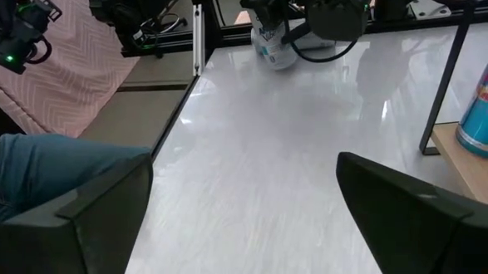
Operator: Is the canned beverage near (472, 131) positioned to the right of the end effector?
Robot: yes
Operator: What displacement of the canned beverage near (472, 131), in camera-frame left/right, up/down and forward/back, would make it coincide with the light-brown shelf board near (468, 164)? Roughly is fine.
Robot: left: 0 cm / down: 3 cm / forward: 0 cm
